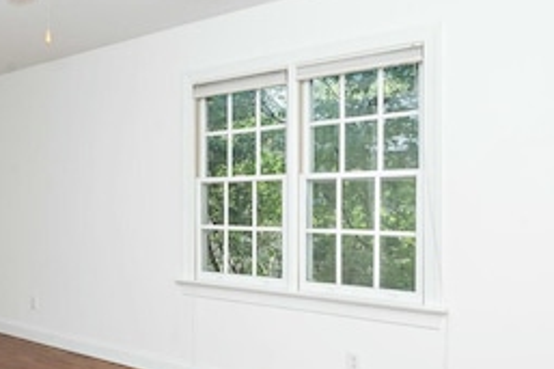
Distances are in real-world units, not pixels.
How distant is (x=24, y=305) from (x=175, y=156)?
2337 mm

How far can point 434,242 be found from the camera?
3536 mm

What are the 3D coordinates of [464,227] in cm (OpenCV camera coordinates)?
(93, 25, 348)

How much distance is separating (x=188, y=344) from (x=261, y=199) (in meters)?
1.20

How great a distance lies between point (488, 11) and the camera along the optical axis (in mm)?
3486

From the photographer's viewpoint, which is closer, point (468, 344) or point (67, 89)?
point (468, 344)

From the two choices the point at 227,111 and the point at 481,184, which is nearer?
the point at 481,184

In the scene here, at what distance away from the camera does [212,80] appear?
4.38 m

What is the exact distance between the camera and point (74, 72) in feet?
16.9

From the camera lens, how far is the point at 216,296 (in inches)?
167

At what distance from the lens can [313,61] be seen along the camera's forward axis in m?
3.96

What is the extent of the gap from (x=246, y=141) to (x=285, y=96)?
0.42 meters

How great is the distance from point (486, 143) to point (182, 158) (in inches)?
79.0

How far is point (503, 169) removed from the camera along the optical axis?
11.2 ft

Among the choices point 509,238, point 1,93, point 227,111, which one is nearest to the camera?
point 509,238

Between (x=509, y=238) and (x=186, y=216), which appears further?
(x=186, y=216)

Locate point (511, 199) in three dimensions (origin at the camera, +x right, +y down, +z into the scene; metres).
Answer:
(1.11, 0.10, 3.37)

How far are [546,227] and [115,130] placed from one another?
3093 millimetres

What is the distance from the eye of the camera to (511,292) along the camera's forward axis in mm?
3340

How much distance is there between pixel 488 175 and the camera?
3438 millimetres

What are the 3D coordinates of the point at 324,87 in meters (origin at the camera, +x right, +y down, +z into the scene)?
(0.25, -0.59, 4.02)

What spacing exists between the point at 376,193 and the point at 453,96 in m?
0.66

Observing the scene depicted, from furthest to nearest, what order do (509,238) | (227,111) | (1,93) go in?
1. (1,93)
2. (227,111)
3. (509,238)
